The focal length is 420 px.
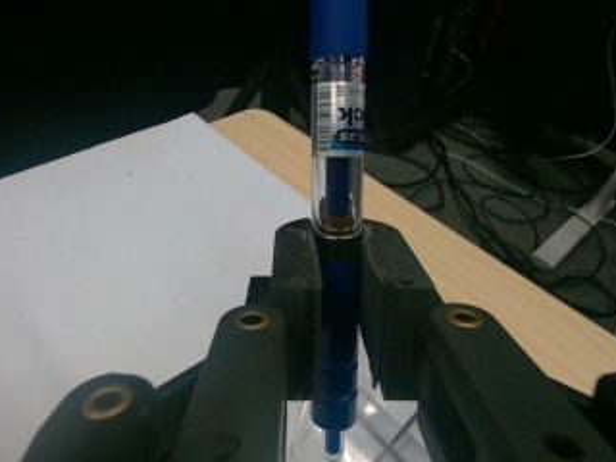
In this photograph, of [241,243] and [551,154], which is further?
[551,154]

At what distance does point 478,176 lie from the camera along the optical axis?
1.545 meters

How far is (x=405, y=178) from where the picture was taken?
1.505m

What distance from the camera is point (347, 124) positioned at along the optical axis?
9.1 centimetres

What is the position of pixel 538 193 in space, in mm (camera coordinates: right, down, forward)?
(821, -134, 1508)

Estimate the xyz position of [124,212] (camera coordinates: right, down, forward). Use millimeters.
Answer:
(-155, -15, 349)

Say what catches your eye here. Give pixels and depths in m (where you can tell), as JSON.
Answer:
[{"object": "clear plastic holder", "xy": [372, 434]}, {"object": "blue pen", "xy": [337, 193], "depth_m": 0.095}]

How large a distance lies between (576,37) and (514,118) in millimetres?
306

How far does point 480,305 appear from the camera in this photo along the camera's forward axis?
33.9 cm

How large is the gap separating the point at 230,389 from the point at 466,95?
75.09 inches

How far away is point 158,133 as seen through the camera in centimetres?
43.4

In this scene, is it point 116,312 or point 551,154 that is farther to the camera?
point 551,154

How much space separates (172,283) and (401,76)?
1.250 m

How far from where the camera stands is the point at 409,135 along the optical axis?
1565 mm

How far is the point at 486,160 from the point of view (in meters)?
1.622

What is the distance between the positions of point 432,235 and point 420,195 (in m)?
1.093

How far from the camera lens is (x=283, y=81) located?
1.396 m

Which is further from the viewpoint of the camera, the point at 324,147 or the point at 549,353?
the point at 549,353
